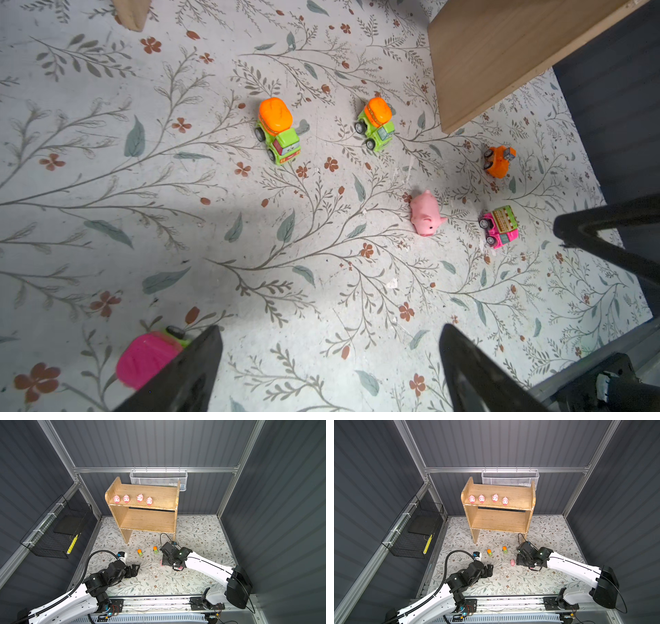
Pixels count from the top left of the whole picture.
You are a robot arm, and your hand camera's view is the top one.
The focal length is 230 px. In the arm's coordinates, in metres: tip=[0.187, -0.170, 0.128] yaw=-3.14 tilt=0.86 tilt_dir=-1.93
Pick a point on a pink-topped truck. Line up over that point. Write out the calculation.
Pink-topped truck: pixel (148, 356)
Where the gripper would land: (275, 314)
Gap right in the image ≈ -0.079 m
Gap up in the image ≈ -0.016 m
Image right, in the arm's axes = (cos(yaw), sin(yaw)) = (cos(-3.14), sin(-3.14)) = (-1.000, -0.002)
Image up, in the arm's axes = (-sin(yaw), cos(yaw)) = (0.002, -1.000)
Move = gap right × image right + gap up × image up = -0.079 × (-1.000, -0.002) + (-0.016) × (0.002, -1.000) = (0.079, 0.016) m
Target = tip + move = (0.187, -0.170) + (0.079, 0.016) = (0.266, -0.154) m
Distance to move = √(0.079² + 0.016²) = 0.081 m
Lined up already (within 0.02 m)? 0.081 ≥ 0.02, so no
